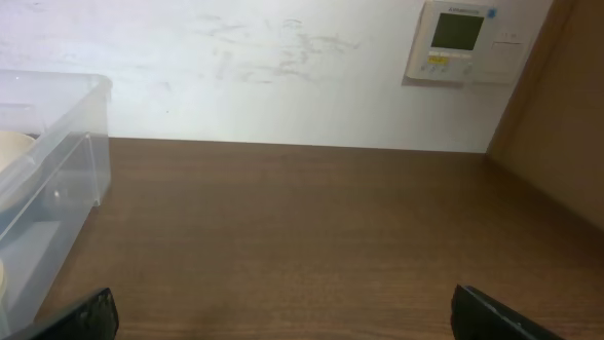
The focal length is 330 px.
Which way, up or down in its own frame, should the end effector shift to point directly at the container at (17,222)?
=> Shift down.
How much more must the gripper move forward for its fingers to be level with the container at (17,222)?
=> The container at (17,222) is 122 mm ahead.
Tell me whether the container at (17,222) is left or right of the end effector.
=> Pretty sure it's left.
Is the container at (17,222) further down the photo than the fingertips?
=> No.
